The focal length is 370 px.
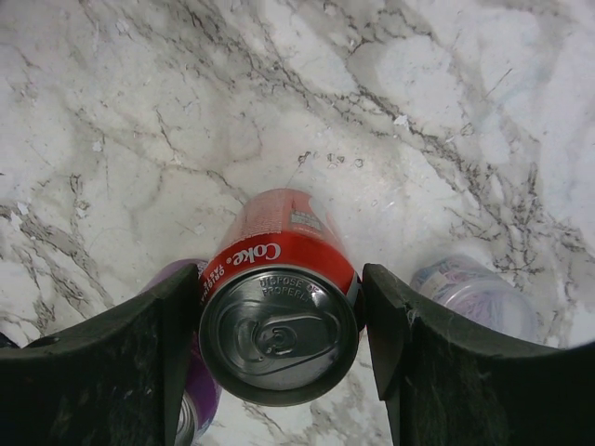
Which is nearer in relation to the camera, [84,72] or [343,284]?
[343,284]

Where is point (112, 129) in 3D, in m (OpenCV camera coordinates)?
(-0.117, -0.060, 0.228)

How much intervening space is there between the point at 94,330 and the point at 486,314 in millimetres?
214

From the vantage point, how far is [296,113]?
22.8 centimetres

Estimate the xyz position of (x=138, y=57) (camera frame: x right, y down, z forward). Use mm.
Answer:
(-97, -101, 218)

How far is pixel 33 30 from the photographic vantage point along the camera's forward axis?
0.213 m

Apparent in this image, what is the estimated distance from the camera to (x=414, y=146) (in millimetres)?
235

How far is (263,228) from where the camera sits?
0.443ft

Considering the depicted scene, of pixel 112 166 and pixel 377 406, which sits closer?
pixel 112 166

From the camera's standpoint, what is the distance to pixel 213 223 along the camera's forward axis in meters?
0.244

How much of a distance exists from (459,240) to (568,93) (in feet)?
0.371

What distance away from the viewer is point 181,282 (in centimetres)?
11.9

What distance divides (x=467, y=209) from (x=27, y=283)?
1.009 feet

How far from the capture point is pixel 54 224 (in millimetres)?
242

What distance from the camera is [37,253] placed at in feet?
0.811

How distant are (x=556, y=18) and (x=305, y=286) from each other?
232mm

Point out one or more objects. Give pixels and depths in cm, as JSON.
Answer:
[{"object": "red Coke can", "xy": [279, 279], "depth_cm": 11.7}]
